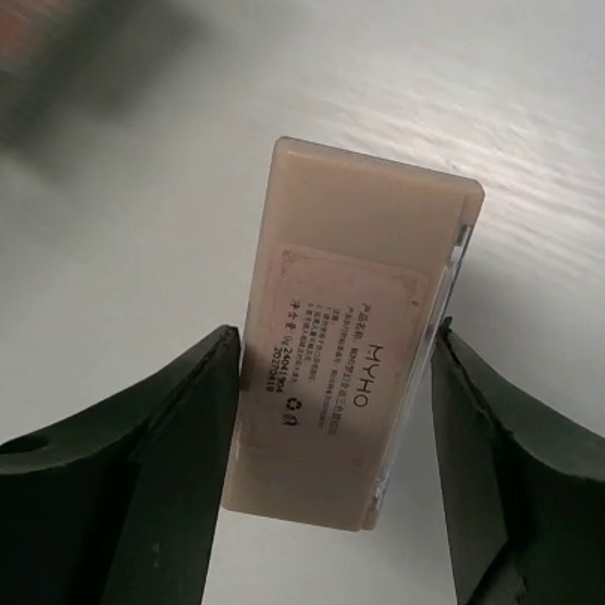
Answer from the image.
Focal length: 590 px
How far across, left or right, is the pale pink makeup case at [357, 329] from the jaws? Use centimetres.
0.5 centimetres right
